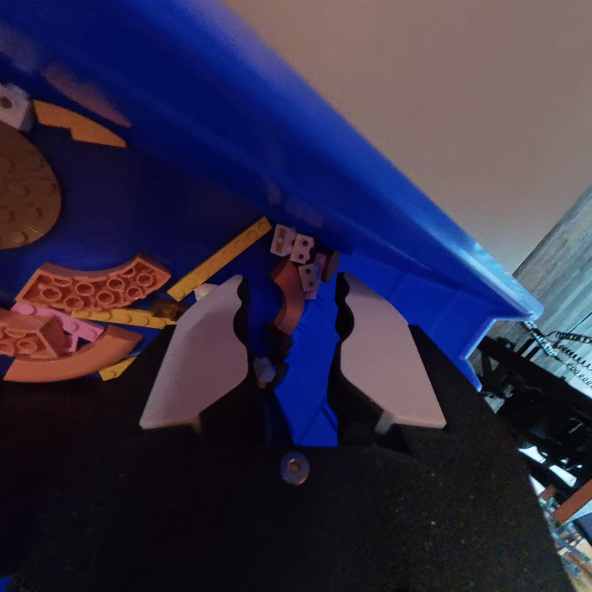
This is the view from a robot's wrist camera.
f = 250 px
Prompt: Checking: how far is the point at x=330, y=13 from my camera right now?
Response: 11.0 centimeters.

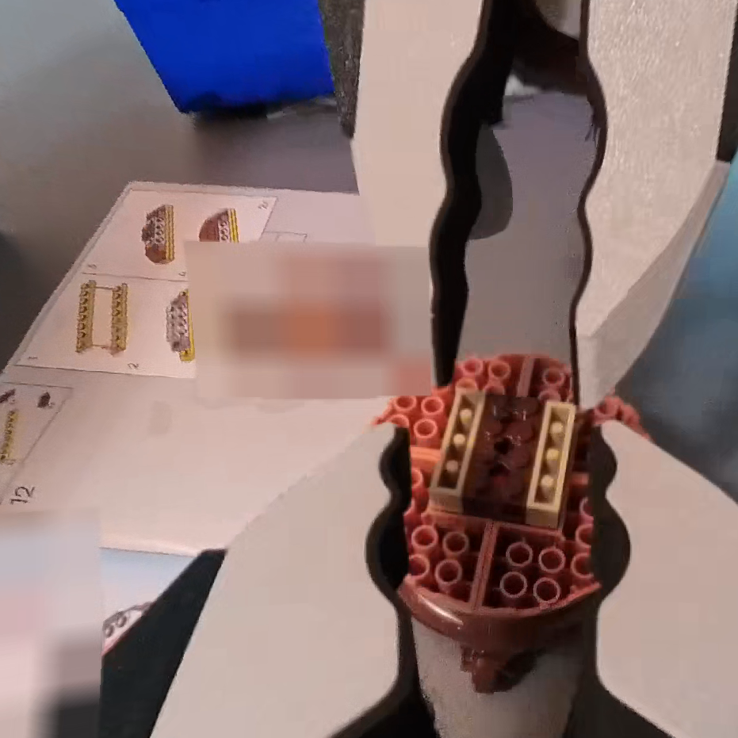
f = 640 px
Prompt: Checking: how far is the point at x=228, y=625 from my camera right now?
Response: 8.2 centimeters.

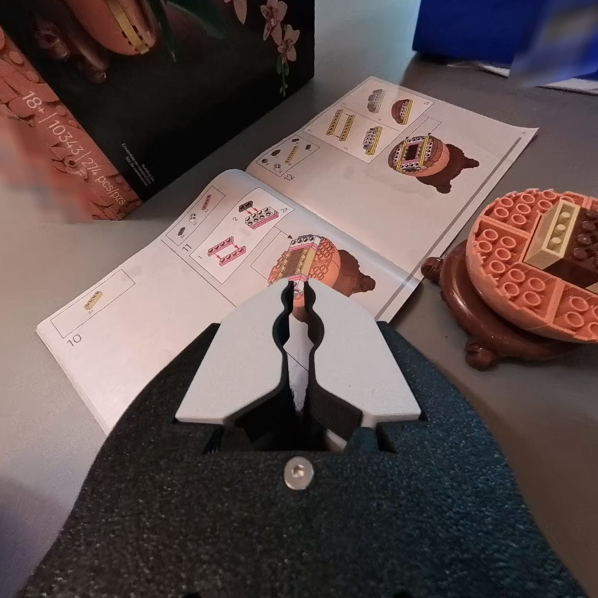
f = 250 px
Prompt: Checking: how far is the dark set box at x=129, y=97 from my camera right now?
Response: 16.8 centimeters.

